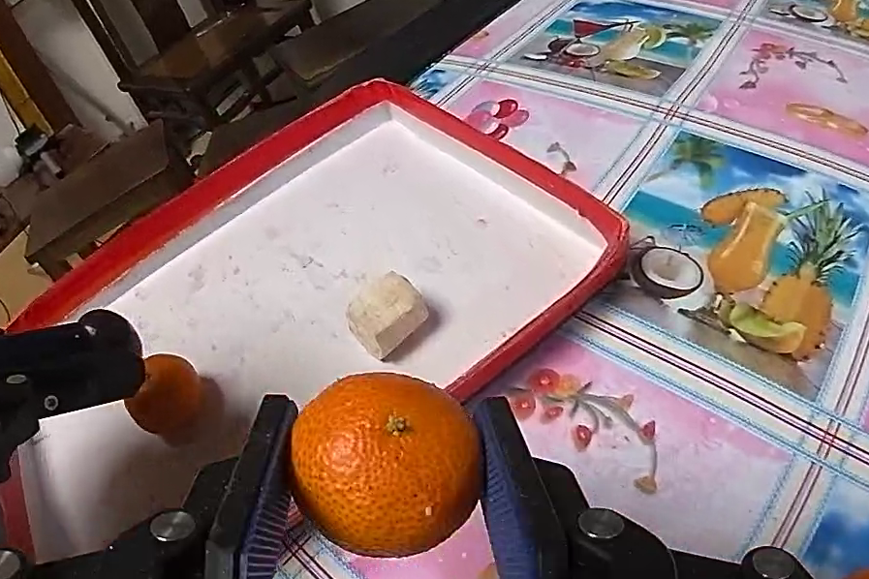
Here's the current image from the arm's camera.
Estimate the large orange at pixel (384,451)'s real width, not how big it looks in the image. ~3.5 cm.
Please tell me the depth of the large orange at pixel (384,451) as seen from the camera. ~9.9 cm.
depth from camera for the tray at pixel (238,277) ~31.8 cm.
